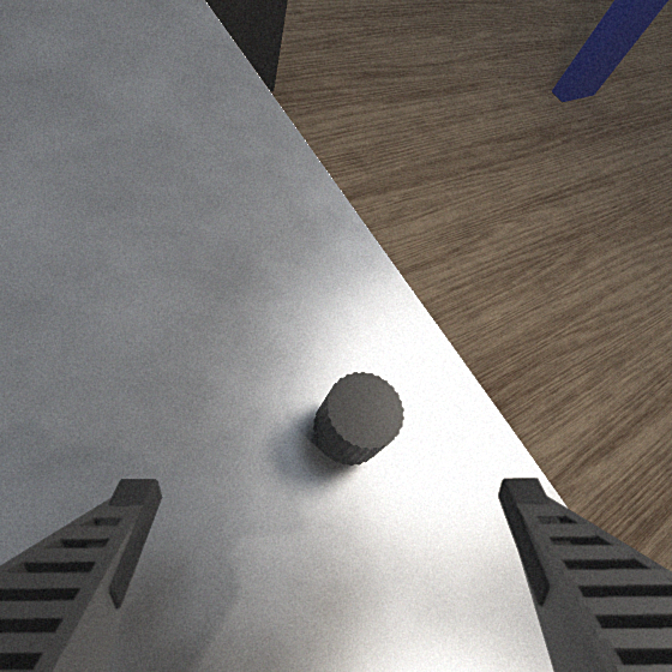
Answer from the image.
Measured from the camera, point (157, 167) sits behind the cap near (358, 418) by 66 mm.
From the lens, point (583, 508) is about 931 mm away.
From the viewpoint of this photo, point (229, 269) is 227 mm away.
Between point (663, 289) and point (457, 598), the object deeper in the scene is point (663, 289).
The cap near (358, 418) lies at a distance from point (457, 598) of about 79 mm.
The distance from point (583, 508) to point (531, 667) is 886 mm.
